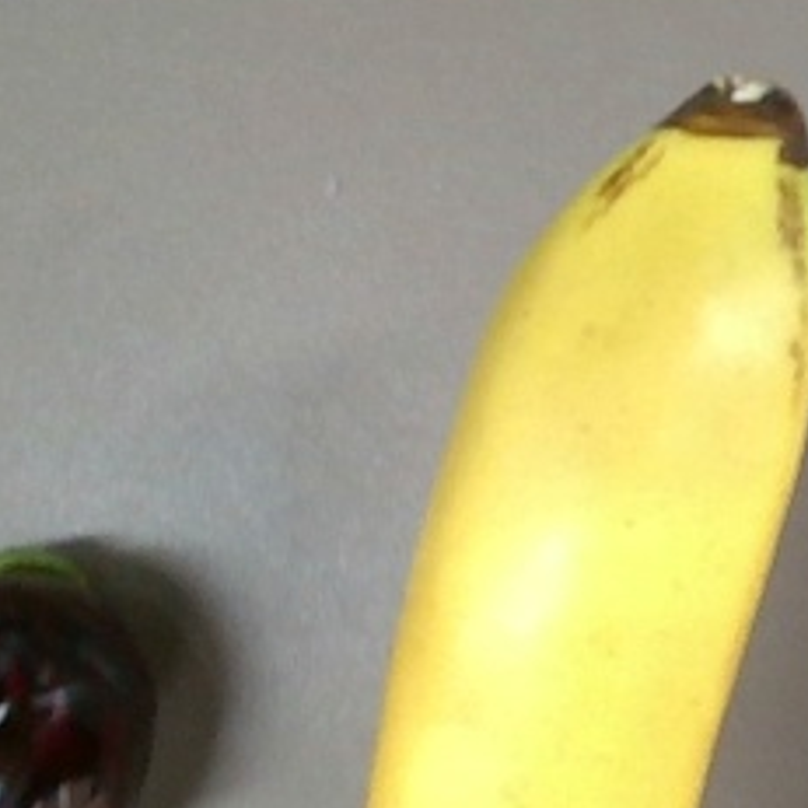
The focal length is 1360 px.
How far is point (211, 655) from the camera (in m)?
0.28
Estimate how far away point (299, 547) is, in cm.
27.2
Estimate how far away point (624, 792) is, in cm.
13.6
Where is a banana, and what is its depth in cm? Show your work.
Position in the image: (638, 400)
Opposite edges: (388, 674), (713, 740)
Size in the image = sqrt((713 - 388)**2 + (740 - 674)**2) = 332 px
Real size ~ 3.4 cm
Depth = focal length * real size / size in the image = 1360 * 3.4 / 332 = 13.9 cm
